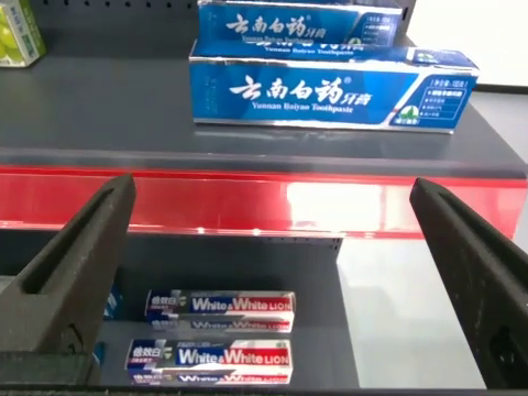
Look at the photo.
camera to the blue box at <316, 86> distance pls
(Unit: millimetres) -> I'd estimate 226 mm.
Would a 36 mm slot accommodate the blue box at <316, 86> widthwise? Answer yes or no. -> no
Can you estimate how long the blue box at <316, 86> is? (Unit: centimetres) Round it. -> It's about 18 cm long.
